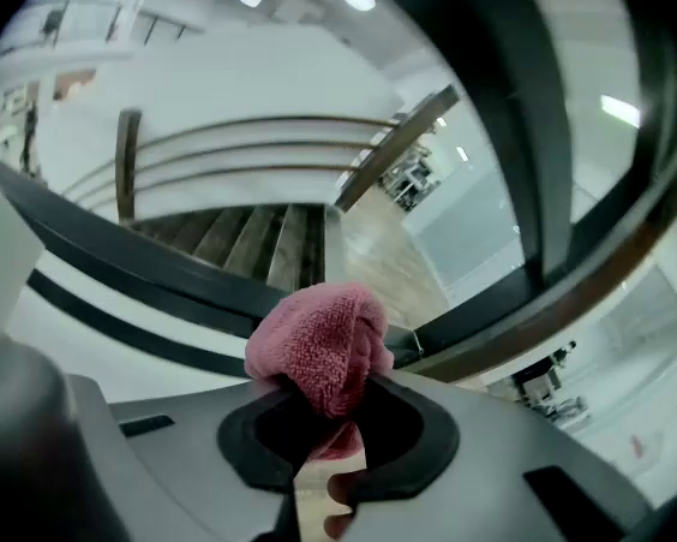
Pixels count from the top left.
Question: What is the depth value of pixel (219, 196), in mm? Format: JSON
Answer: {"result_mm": 1467}

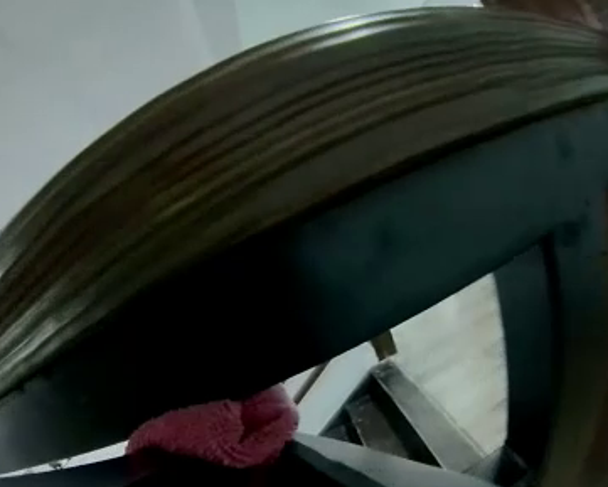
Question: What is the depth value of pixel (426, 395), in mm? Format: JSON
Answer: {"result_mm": 1148}

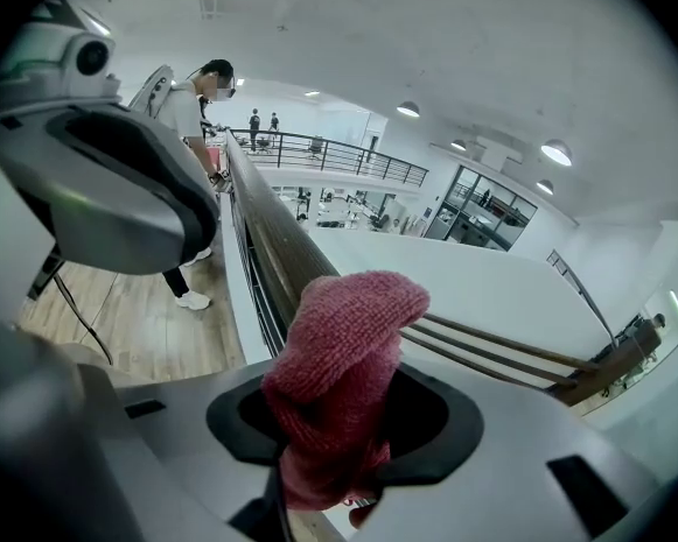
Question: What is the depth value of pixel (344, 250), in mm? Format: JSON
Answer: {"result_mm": 2872}

